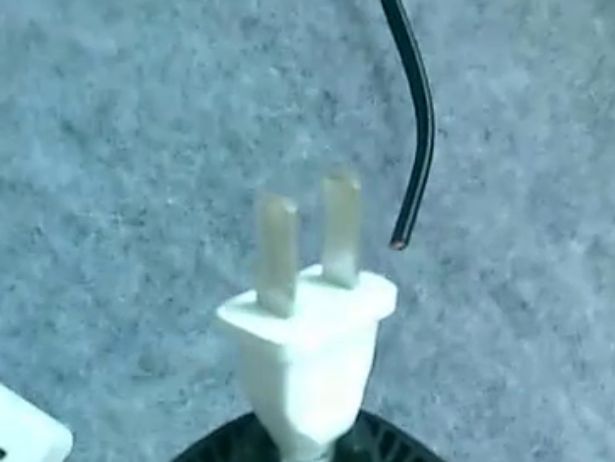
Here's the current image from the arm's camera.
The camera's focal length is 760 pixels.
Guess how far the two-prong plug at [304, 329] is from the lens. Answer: 11.3 centimetres
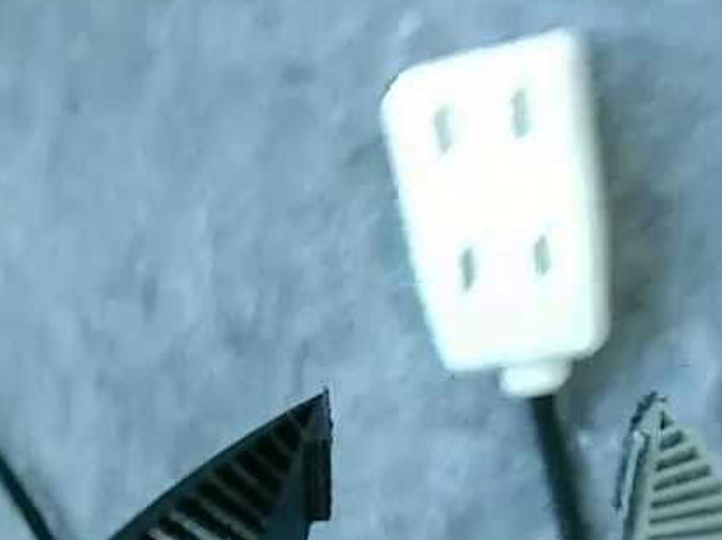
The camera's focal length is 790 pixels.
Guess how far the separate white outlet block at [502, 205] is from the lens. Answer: 12.6 centimetres
